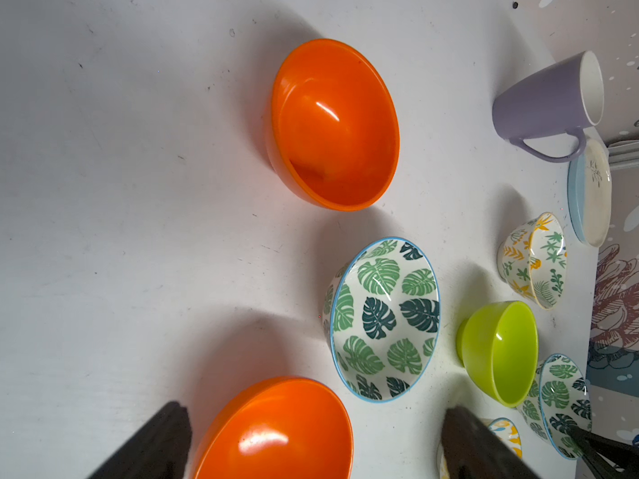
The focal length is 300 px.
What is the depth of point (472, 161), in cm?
40.3
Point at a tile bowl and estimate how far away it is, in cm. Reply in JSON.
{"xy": [555, 408], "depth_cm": 43.4}
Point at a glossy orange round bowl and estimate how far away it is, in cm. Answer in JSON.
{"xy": [274, 459], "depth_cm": 22.5}
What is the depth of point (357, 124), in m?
0.253
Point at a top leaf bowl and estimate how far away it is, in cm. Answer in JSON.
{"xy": [380, 314], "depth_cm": 28.8}
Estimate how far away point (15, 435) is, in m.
0.162
